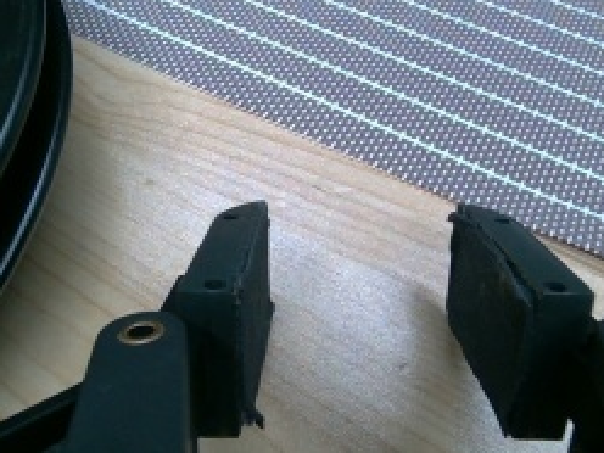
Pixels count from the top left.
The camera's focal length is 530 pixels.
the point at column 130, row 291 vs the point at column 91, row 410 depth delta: 6 cm.
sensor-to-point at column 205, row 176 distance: 13 cm.
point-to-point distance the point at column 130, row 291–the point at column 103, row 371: 6 cm.
